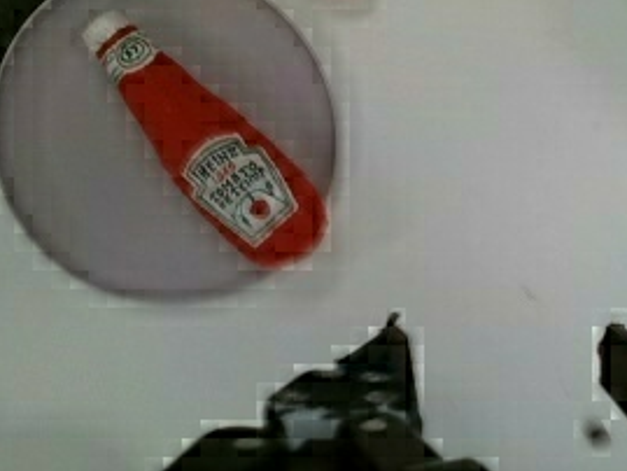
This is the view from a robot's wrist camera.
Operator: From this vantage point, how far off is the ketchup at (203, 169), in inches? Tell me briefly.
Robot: Looking through the camera, the ketchup at (203, 169) is about 17.5 inches away.
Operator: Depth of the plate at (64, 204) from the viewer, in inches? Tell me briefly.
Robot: The plate at (64, 204) appears at a camera distance of 19.4 inches.
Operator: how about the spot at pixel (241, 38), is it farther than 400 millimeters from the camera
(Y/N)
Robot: Y
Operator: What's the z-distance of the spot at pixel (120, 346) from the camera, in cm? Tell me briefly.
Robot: In this image, the depth of the spot at pixel (120, 346) is roughly 50.8 centimeters.
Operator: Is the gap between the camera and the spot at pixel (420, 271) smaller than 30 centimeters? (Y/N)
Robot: N
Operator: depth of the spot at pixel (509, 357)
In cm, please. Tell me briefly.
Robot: The distance between the lens and the spot at pixel (509, 357) is 49.5 centimeters.
